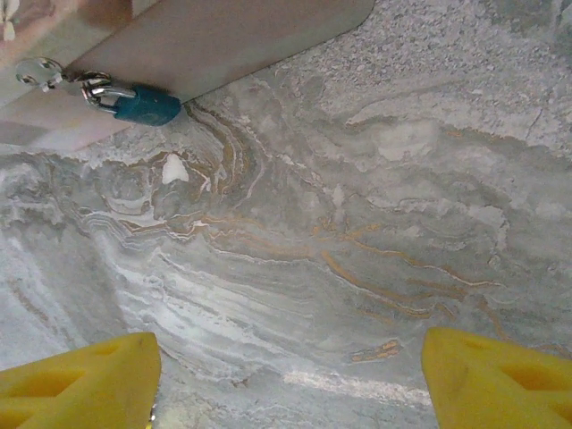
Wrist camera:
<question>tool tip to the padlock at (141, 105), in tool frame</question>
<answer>7.3 cm left / 4.6 cm up / 10.7 cm forward</answer>
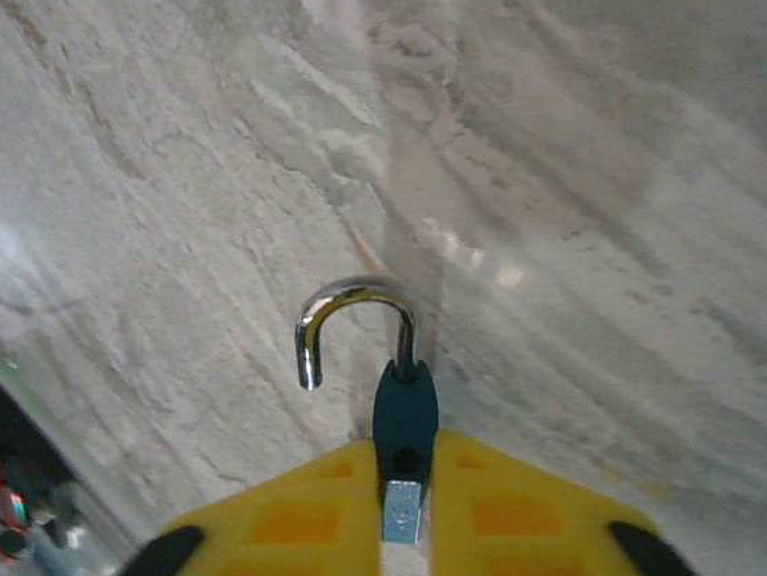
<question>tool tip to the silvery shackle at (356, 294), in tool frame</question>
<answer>0.9 cm left / 2.1 cm up / 2.3 cm forward</answer>
